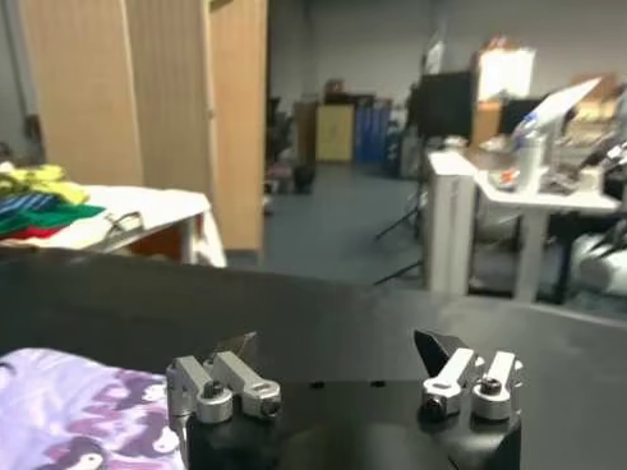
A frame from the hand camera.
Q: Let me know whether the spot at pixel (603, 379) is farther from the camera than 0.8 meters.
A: no
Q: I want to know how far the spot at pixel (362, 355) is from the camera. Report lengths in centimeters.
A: 52.5 centimeters
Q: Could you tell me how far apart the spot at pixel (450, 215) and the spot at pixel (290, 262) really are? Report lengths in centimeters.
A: 194.6 centimeters
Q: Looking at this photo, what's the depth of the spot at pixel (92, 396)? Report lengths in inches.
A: 16.8 inches
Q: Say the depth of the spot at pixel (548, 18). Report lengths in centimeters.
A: 575.7 centimeters
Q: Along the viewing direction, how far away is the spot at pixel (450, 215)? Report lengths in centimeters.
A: 146.1 centimeters
